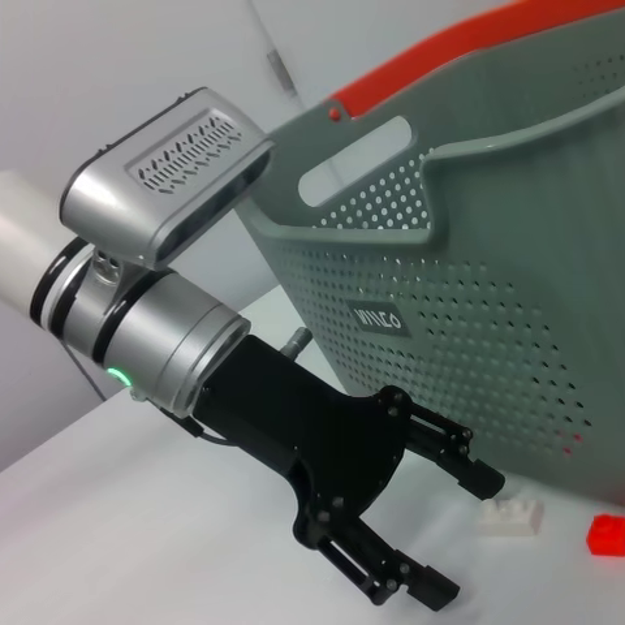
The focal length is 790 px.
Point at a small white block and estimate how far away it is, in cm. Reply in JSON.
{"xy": [512, 517], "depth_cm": 40.1}
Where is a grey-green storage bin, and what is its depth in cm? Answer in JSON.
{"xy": [581, 267], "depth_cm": 29.4}
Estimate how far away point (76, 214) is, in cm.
31.4
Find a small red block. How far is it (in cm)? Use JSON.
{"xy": [610, 534], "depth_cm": 35.8}
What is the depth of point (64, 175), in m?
0.823
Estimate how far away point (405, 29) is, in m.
0.912
